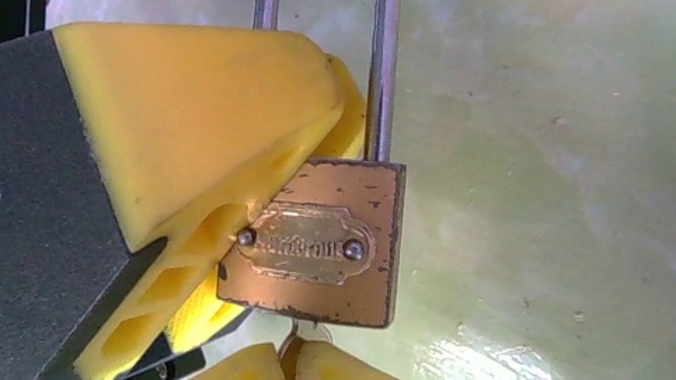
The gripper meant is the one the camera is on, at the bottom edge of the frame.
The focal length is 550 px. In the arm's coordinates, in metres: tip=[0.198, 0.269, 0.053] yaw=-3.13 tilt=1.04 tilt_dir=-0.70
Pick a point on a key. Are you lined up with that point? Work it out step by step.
Key: at (300, 340)
Where the gripper would land if lowered straight down: (438, 344)
Error right in the picture ≈ 0.004 m
Error up in the picture ≈ 0.006 m
Picture right, in the arm's axes = (cos(yaw), sin(yaw)) = (cos(-3.13), sin(-3.13)) = (-1.000, -0.012)
Picture up, in the arm's axes = (-sin(yaw), cos(yaw)) = (0.012, -1.000)
Move = error right × picture right + error up × picture up = 0.004 × (-1.000, -0.012) + 0.006 × (0.012, -1.000) = (-0.004, -0.006) m
Target = tip + move = (0.198, 0.269) + (-0.004, -0.006) = (0.194, 0.263) m
Distance to move = √((-0.004)² + (-0.006)²) = 0.007 m
Lined up (within 0.02 m)? 0.007 < 0.02, so yes
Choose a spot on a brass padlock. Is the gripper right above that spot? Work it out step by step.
Brass padlock: at (312, 244)
Where the gripper would land if lowered straight down: (438, 344)
Error right in the picture ≈ 0.011 m (measured parallel to the ground, though from here the point appears left of the landing spot)
Error up in the picture ≈ 0.022 m
Picture right, in the arm's axes = (cos(yaw), sin(yaw)) = (cos(-3.13), sin(-3.13)) = (-1.000, -0.012)
Picture up, in the arm's axes = (-sin(yaw), cos(yaw)) = (0.012, -1.000)
Move = error right × picture right + error up × picture up = 0.011 × (-1.000, -0.012) + 0.022 × (0.012, -1.000) = (-0.011, -0.022) m
Target = tip + move = (0.198, 0.269) + (-0.011, -0.022) = (0.187, 0.247) m
Distance to move = √((-0.011)² + (-0.022)²) = 0.025 m
Lined up (within 0.02 m)? 0.025 ≥ 0.02, so no
